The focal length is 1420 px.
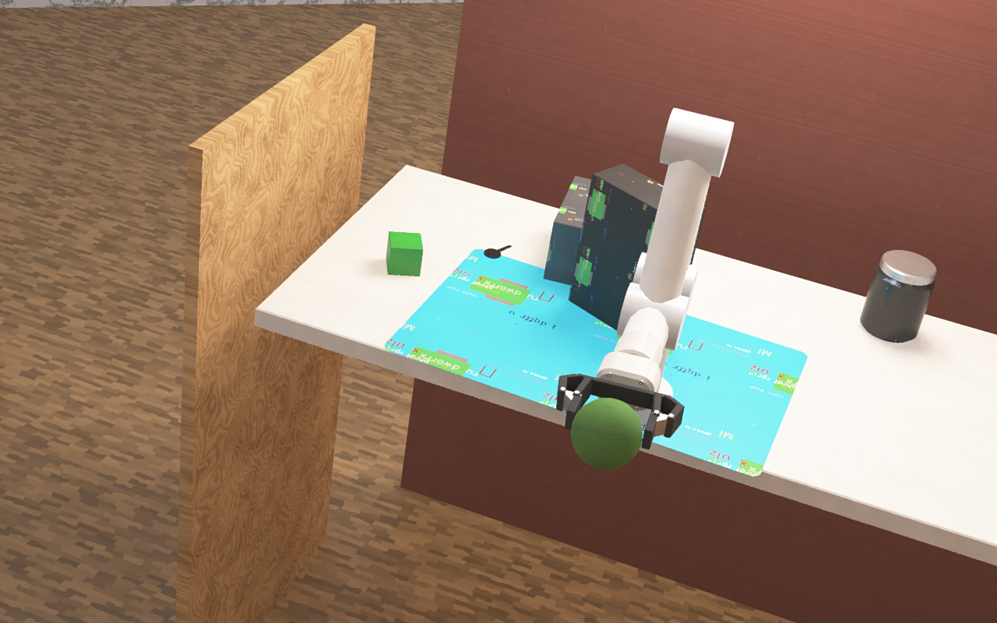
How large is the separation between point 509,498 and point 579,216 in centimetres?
94.8

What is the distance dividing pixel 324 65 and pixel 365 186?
1939 mm

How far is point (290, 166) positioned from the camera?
79.49 inches

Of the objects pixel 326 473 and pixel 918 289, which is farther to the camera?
pixel 326 473

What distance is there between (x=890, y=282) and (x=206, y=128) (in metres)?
2.638

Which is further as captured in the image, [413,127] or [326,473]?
[413,127]

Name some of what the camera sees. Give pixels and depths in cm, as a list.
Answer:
- jar [898, 296]: 195.3 cm
- key [494, 252]: 204.9 cm

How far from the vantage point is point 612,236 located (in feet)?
6.143

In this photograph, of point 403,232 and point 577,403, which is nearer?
point 577,403

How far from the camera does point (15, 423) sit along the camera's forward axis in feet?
9.416

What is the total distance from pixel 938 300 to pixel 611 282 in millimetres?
687

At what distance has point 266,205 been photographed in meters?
1.980

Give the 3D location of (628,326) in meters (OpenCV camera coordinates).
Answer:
(0.144, 0.017, 1.563)

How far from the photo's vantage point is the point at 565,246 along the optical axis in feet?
6.484

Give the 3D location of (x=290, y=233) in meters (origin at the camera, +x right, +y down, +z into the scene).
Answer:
(-0.307, -0.116, 2.096)

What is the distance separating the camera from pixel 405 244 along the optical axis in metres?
1.947

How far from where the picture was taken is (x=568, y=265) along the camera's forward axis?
6.527ft

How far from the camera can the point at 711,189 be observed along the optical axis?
2.338m
